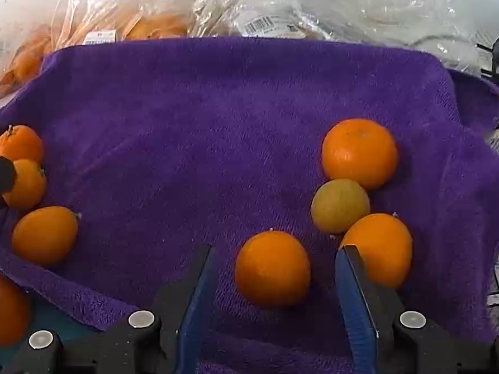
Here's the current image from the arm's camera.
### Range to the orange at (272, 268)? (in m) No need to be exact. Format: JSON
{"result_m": 0.13}

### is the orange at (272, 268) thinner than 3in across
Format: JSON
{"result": true}

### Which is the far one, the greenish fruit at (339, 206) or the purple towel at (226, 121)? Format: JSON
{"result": "purple towel"}

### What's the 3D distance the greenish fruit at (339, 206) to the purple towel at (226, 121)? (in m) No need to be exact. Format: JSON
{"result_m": 0.11}

